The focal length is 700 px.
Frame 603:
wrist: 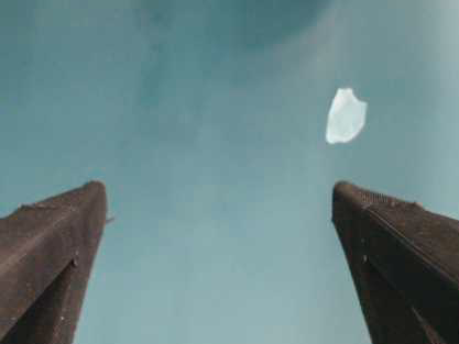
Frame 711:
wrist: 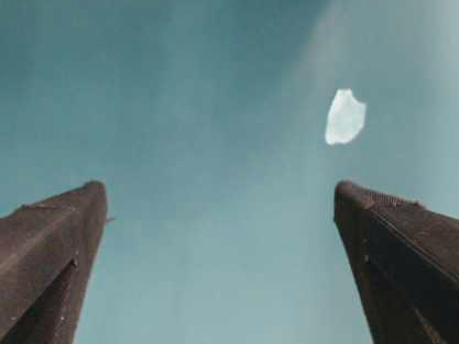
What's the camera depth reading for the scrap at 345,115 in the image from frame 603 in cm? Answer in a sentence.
Measured from the camera, the scrap at 345,115 in the image from frame 603 is 23.3 cm away.

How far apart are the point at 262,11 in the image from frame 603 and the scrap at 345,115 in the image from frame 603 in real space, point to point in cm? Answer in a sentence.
The direct distance between the point at 262,11 in the image from frame 603 and the scrap at 345,115 in the image from frame 603 works out to 4.5 cm.

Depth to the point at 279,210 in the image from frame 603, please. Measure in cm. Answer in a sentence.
In camera coordinates, the point at 279,210 in the image from frame 603 has a depth of 23.2 cm.

